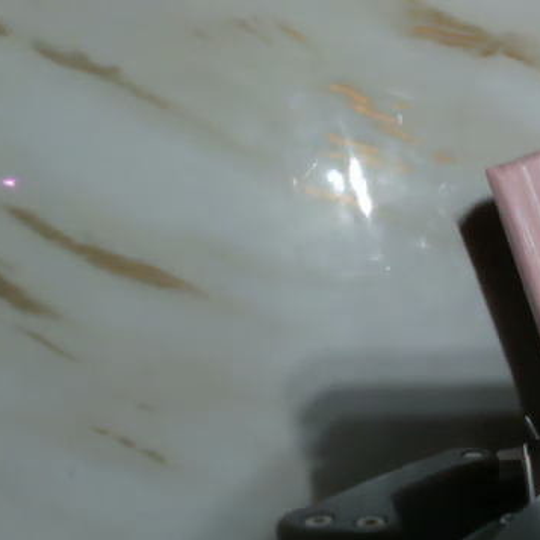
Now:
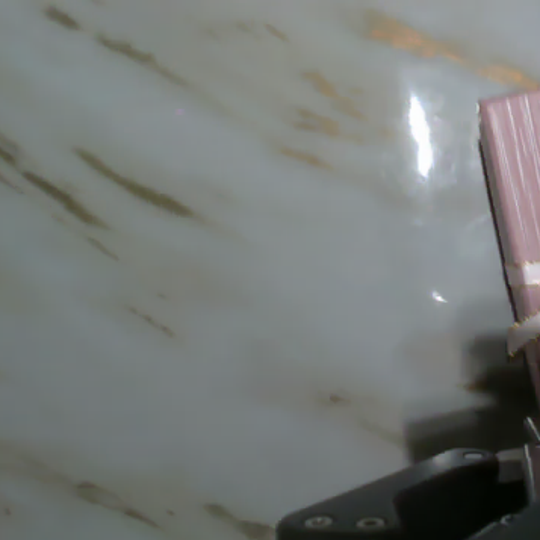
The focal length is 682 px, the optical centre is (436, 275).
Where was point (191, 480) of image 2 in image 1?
out of view
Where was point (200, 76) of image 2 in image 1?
[186, 95]
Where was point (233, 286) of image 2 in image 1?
[251, 378]
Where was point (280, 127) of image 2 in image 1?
[303, 158]
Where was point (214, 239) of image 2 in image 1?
[219, 316]
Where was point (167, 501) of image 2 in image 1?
out of view
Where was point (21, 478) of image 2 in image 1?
out of view
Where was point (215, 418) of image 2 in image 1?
out of view
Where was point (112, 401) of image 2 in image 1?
out of view
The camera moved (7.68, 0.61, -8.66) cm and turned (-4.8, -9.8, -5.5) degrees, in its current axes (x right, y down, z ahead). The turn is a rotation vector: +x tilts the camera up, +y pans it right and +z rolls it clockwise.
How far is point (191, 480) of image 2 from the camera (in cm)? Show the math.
Match in image 1: out of view, so can't triangulate
Estimated depth ≈ 35.7 cm
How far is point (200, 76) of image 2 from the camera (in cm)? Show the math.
Match in image 1: (186, 95)
Lens distortion: small
Without the rotation = (186, 95) rotated by (4.8, 9.8, 5.5) degrees = (327, 24)
Disparity in x = 327 - 200 = 127 px
Pixels from centre = 327 - 436 = -109 px
Depth = (focal length · move right - pixels from centre · move ahead) / disparity = (682 · 7.68 - (-109) · (-8.66)) / 127 = (5237.76 - 943.94) / 127 = 4293.82 / 127 = 33.8 cm
